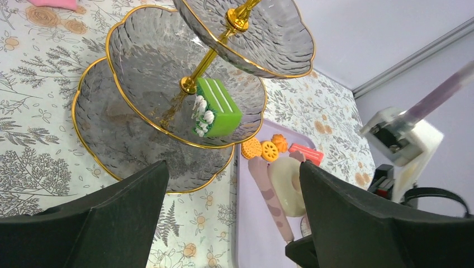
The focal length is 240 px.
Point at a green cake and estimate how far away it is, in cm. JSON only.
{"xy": [216, 114], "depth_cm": 23.9}
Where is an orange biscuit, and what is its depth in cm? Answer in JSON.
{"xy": [251, 147], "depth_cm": 45.9}
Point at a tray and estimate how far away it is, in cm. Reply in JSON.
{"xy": [260, 243], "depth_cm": 39.4}
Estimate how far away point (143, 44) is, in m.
0.272
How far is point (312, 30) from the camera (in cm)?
68.2
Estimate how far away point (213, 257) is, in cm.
34.2
